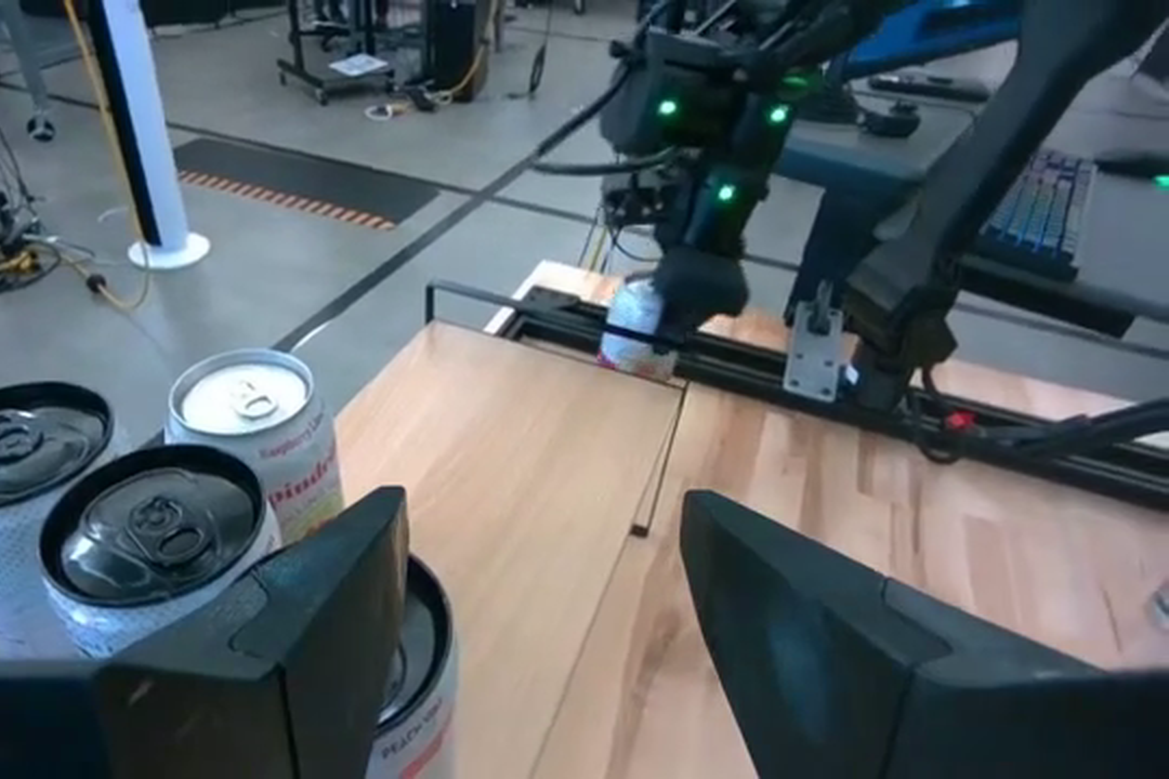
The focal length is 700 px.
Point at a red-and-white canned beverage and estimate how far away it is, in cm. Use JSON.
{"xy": [247, 410], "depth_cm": 26.4}
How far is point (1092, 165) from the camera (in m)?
1.079
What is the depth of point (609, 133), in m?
0.487
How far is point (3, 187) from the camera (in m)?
3.018
